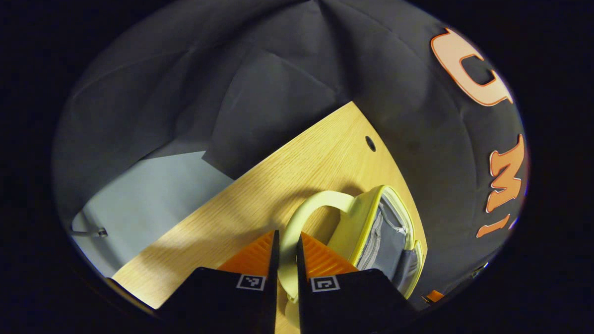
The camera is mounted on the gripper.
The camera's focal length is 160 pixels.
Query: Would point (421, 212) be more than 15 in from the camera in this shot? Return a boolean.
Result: true
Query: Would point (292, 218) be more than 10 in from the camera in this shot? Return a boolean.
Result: false
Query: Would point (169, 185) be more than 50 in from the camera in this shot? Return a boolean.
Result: false
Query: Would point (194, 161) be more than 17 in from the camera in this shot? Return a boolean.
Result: true
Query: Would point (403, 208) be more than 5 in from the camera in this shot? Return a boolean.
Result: true
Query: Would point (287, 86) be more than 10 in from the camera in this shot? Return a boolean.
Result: true
